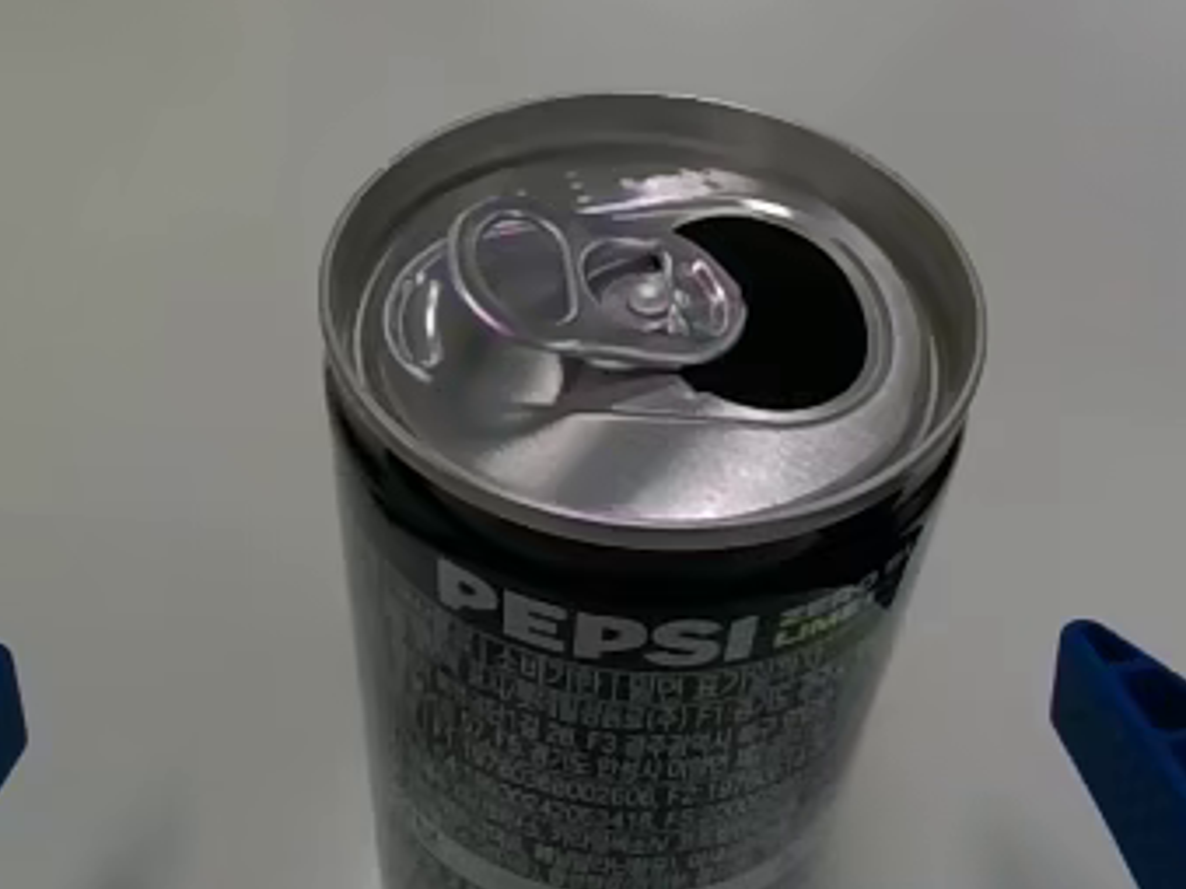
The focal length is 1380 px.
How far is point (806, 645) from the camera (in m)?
0.103
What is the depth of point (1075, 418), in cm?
24.5
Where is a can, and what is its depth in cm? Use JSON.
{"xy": [645, 561], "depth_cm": 9.4}
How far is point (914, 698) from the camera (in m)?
0.201
